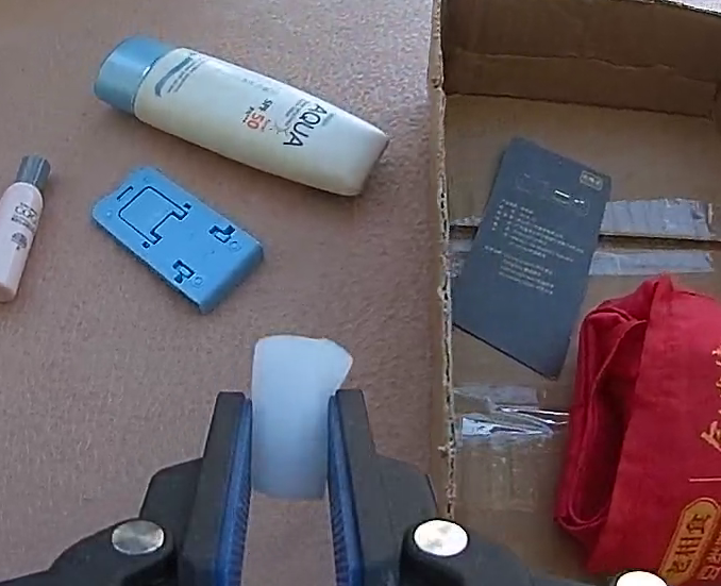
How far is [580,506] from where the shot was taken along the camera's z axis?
195 mm

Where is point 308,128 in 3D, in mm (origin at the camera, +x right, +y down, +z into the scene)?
(-21, -69, 270)

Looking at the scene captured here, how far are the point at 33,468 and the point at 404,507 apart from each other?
19.1cm

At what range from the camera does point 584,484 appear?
0.20 metres

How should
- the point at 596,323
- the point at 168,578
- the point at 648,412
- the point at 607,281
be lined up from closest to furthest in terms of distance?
the point at 168,578, the point at 648,412, the point at 596,323, the point at 607,281

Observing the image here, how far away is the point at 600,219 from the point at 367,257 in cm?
10.1

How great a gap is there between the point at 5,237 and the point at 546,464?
23.4cm

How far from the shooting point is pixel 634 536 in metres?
0.18

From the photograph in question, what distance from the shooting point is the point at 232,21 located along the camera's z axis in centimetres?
34.0

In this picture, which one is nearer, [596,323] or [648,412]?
[648,412]

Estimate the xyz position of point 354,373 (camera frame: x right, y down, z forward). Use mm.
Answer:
(-2, 30, 245)

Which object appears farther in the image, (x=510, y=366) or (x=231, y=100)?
(x=231, y=100)

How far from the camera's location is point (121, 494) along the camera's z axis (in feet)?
0.73

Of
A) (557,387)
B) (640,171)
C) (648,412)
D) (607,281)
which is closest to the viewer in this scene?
(648,412)

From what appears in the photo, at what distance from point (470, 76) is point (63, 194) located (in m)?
0.20

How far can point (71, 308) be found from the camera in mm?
256

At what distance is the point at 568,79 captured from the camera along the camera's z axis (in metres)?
0.29

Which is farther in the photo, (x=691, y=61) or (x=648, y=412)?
(x=691, y=61)

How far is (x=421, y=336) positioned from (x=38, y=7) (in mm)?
318

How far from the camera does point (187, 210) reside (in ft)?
0.89

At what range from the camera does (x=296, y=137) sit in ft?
0.88

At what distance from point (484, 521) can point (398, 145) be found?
17.0cm

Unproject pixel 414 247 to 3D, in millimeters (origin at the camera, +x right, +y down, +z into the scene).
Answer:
(22, -19, 271)
